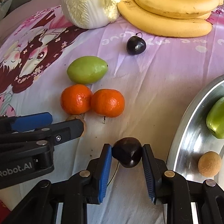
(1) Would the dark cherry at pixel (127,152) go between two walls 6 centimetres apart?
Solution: yes
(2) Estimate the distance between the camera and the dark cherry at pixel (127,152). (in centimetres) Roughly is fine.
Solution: It's roughly 12 centimetres from the lens.
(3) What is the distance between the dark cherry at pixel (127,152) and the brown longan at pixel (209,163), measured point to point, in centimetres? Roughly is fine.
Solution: About 8 centimetres apart.
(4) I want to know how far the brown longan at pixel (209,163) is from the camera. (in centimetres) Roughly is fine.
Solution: About 11 centimetres from the camera.
